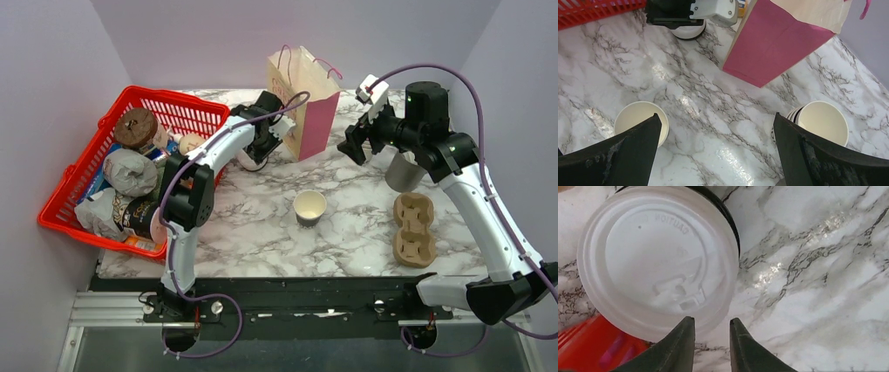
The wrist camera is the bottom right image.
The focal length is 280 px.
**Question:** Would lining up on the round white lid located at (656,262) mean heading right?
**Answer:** No.

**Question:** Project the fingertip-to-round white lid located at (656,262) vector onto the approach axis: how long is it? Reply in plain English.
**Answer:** 40 mm more.

